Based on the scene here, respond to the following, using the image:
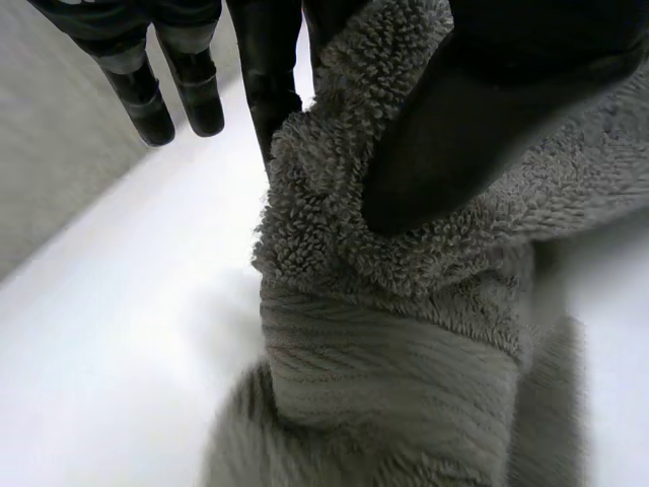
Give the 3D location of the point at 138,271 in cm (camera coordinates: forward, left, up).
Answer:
(40.1, 18.9, -2.5)

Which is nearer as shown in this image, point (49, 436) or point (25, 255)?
point (49, 436)

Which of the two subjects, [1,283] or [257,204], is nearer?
[257,204]

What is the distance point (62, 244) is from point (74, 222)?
0.155 feet

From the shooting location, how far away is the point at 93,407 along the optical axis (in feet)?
0.94

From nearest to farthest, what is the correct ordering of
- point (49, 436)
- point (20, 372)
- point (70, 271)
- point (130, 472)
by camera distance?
point (130, 472) → point (49, 436) → point (20, 372) → point (70, 271)

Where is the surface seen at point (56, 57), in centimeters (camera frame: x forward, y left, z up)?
(54.7, 37.3, 26.3)

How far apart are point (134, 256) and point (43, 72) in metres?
0.33

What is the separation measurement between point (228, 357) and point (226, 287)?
6.9 cm

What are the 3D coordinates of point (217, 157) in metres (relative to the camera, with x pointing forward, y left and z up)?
(0.515, 0.140, 0.116)

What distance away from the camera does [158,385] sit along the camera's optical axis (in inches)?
10.81

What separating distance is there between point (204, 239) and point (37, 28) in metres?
0.41

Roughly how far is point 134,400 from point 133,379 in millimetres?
19

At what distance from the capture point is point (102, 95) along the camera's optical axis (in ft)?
1.95

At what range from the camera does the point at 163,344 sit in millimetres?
304

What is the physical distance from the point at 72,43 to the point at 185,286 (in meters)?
0.45

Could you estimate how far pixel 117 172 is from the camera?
2.067 ft

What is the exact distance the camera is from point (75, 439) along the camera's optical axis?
0.892ft

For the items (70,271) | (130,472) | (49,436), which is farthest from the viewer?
(70,271)

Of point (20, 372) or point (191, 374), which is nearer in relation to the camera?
point (191, 374)

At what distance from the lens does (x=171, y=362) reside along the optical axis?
28.6 centimetres

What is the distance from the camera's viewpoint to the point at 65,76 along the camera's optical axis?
558 mm

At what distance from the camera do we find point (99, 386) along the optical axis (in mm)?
301
